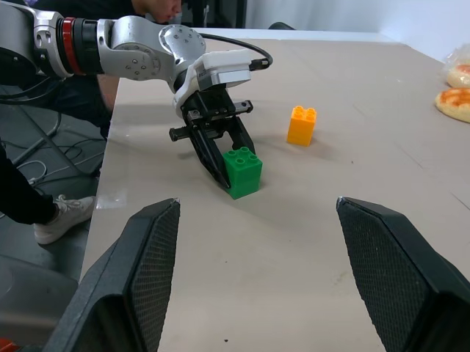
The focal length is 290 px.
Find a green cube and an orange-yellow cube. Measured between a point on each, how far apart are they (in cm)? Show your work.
Green cube: at (244, 165), depth ~ 28.1 cm
Orange-yellow cube: at (302, 120), depth ~ 36.0 cm
Difference in the image plane ~ 9.6 cm
Depth difference = 36.0 - 28.1 = 7.9 cm
Straight-line distance = sqrt(difference in the image plane**2 + depth difference**2) = sqrt(9.6**2 + 7.9**2) = 12.4 cm
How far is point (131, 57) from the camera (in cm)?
30.7
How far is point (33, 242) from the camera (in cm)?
110.2
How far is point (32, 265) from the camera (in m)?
0.388
